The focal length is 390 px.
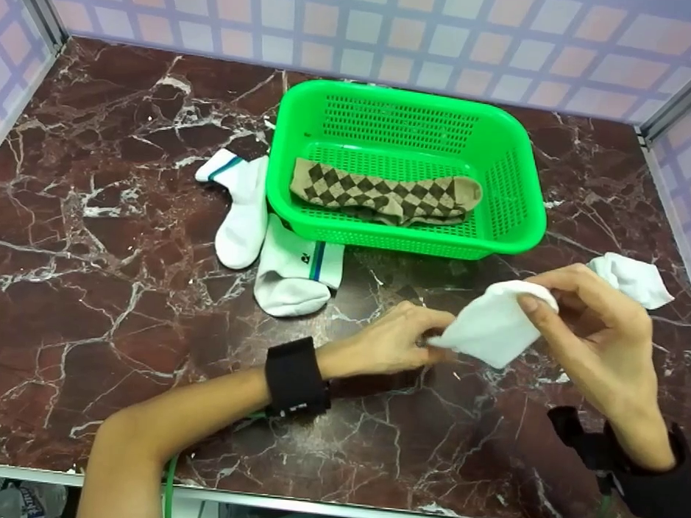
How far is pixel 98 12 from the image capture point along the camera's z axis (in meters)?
0.702

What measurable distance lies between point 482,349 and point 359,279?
0.207m

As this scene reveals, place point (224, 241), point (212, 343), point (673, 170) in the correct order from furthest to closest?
point (673, 170)
point (224, 241)
point (212, 343)

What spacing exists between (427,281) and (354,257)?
11.2 centimetres

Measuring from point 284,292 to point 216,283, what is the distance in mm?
97

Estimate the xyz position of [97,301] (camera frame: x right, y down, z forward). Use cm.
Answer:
(-32.1, 5.6, 47.8)

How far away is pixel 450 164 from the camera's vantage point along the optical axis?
0.681 m

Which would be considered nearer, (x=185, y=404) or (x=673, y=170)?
(x=185, y=404)

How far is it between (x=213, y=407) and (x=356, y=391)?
0.615ft

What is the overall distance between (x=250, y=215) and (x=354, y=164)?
21.0cm

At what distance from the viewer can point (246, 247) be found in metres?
0.527

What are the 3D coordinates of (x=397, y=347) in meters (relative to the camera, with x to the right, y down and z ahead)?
(0.052, 0.090, 0.396)

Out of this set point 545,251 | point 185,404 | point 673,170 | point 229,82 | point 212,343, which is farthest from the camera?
point 673,170

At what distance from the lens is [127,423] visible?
35.5 cm

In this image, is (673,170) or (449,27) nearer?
(449,27)

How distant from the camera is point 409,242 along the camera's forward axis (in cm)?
52.7

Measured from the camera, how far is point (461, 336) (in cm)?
38.0

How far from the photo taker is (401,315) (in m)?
0.410

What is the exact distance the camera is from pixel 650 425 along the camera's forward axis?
0.998ft

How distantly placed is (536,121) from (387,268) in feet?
1.527

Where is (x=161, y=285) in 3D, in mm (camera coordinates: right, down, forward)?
(-249, 36, 505)

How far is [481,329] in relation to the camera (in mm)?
369

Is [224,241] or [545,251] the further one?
[545,251]
